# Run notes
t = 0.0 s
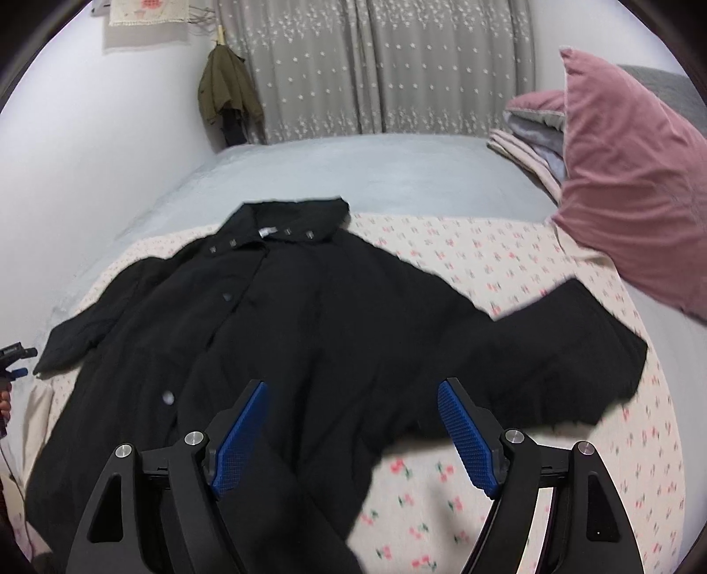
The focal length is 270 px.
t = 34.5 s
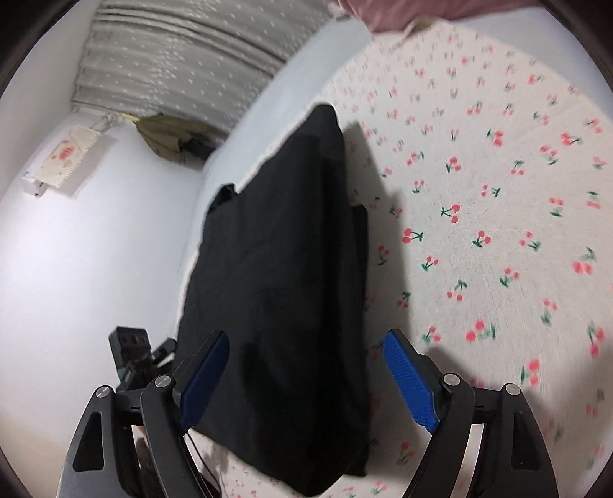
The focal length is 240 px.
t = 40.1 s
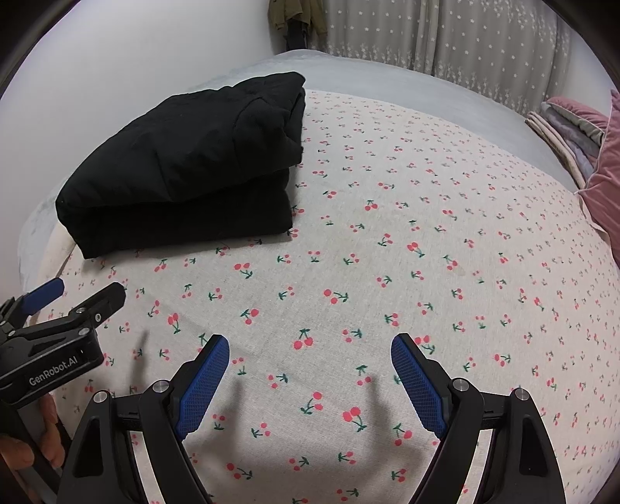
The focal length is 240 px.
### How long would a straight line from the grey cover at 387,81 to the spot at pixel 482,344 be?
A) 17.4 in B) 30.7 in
B) 30.7 in

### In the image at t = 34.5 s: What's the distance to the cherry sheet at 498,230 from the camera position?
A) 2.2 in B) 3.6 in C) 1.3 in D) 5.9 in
B) 3.6 in

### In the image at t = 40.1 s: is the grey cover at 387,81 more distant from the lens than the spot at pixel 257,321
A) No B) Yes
B) Yes

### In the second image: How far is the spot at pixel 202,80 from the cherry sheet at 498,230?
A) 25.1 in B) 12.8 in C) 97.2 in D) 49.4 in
C) 97.2 in

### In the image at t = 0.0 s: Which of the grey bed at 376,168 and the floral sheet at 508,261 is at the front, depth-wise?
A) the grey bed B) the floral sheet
B) the floral sheet

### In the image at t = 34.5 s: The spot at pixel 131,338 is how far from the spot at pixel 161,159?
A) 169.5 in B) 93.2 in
B) 93.2 in

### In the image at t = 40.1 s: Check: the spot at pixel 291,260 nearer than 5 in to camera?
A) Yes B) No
B) No

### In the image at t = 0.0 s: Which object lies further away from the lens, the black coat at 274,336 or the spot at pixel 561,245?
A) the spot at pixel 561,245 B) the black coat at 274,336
A) the spot at pixel 561,245

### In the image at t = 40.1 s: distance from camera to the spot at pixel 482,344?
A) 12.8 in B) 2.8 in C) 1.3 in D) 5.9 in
D) 5.9 in

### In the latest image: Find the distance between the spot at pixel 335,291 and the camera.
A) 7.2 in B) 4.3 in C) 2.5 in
A) 7.2 in

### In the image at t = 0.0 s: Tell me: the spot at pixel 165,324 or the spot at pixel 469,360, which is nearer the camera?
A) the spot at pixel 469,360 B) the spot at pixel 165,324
A) the spot at pixel 469,360

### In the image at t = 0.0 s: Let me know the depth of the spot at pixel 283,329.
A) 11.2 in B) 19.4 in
A) 11.2 in

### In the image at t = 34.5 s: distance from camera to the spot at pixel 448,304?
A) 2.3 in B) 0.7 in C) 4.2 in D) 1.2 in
C) 4.2 in

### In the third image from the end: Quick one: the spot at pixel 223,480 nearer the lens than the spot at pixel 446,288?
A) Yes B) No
A) Yes

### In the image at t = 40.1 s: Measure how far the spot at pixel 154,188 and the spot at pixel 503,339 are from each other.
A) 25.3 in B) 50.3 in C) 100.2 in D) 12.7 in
D) 12.7 in

